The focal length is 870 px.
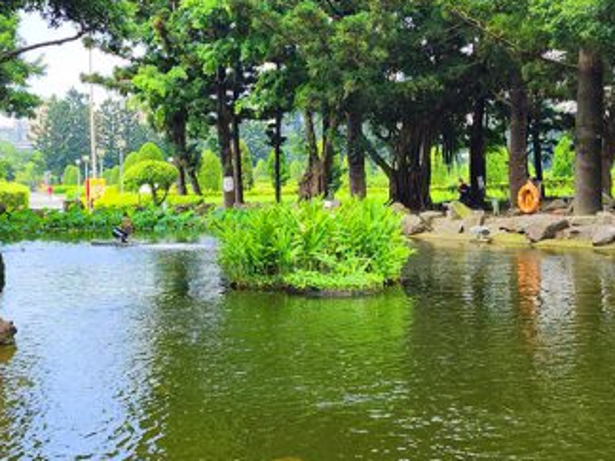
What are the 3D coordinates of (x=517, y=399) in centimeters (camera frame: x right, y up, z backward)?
(190, -154, -802)

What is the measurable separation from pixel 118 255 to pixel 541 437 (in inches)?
689

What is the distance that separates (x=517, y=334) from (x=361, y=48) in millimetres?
18893

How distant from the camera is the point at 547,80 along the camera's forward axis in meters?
31.1

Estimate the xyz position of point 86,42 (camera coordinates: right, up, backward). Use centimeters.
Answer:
(-572, 485, -2222)

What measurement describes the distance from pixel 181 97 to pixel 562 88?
52.6ft

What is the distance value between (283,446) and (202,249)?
58.8 ft

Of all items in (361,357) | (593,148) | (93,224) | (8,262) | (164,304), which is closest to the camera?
(361,357)

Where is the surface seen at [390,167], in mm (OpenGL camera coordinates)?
(3407, 2607, -36511)

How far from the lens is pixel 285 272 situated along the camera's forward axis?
15.3m

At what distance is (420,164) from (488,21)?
32.4 ft

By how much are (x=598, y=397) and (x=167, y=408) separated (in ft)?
12.8

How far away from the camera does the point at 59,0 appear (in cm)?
1845

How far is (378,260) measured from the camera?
15.6 m

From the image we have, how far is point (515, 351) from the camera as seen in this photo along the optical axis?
10074mm

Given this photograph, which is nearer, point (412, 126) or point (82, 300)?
point (82, 300)

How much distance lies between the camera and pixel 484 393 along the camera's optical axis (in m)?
8.23

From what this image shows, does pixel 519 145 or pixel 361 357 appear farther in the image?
pixel 519 145

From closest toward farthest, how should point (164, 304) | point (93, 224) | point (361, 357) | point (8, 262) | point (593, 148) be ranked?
point (361, 357)
point (164, 304)
point (8, 262)
point (593, 148)
point (93, 224)

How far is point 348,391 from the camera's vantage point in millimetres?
8360

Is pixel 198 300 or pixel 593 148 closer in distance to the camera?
pixel 198 300

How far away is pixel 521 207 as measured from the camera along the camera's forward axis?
3141cm

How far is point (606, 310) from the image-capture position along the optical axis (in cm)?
1287
